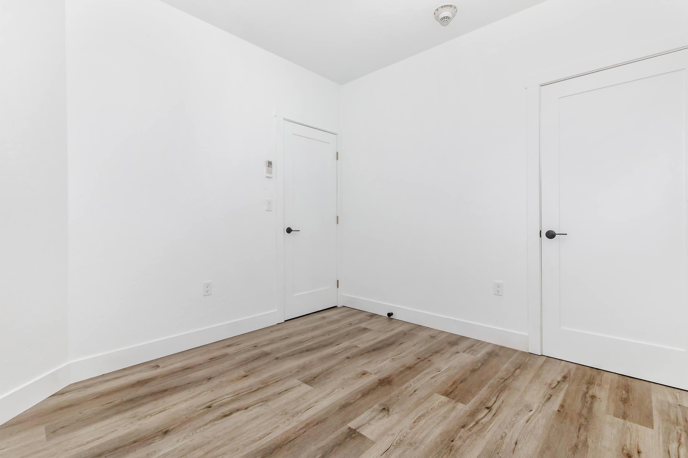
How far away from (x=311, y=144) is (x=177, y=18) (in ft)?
5.33

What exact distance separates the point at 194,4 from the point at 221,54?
1.36ft

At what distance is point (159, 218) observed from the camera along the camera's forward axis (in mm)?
2521

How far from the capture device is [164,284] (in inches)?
100

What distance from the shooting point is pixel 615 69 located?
7.31 feet

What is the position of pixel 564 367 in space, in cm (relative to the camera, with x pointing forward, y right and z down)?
(231, 156, 98)

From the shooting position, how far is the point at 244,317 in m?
3.06

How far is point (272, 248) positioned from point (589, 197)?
2684 mm

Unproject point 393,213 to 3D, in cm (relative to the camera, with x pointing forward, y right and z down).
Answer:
(353, 53, -17)

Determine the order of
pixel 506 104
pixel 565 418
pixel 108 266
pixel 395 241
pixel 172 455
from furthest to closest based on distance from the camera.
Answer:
1. pixel 395 241
2. pixel 506 104
3. pixel 108 266
4. pixel 565 418
5. pixel 172 455

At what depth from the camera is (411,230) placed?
3363mm

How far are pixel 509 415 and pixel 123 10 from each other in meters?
3.60

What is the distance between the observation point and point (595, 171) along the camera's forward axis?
2.31 meters

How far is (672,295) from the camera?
6.77 feet

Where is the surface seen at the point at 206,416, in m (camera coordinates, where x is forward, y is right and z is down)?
(1.75, -0.74, 1.01)

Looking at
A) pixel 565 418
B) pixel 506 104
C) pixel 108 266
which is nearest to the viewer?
pixel 565 418

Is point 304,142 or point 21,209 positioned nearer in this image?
point 21,209

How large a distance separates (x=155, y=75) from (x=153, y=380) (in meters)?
2.21

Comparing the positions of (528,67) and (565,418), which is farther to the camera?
(528,67)

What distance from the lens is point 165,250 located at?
2.55 metres

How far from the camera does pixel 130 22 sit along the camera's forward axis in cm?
237

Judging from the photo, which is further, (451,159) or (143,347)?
(451,159)

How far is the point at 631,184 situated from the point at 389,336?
6.95 ft
